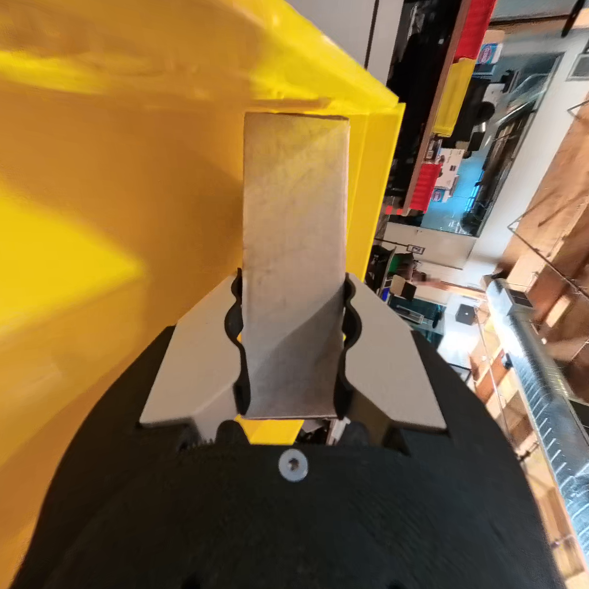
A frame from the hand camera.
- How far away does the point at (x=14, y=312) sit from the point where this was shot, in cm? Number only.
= 10.2
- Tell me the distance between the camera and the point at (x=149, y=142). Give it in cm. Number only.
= 13.0
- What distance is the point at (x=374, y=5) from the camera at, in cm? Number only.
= 33.7
